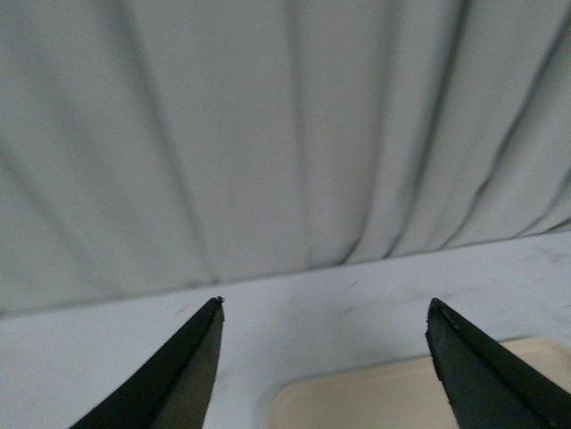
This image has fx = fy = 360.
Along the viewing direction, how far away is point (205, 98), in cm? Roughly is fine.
26 centimeters
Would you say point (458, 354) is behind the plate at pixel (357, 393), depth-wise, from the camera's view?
no
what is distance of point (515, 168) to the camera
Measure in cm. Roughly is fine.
36 centimeters
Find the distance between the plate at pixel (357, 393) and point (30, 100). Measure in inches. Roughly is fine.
14 inches
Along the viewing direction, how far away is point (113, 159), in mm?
286 millimeters
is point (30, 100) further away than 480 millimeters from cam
no
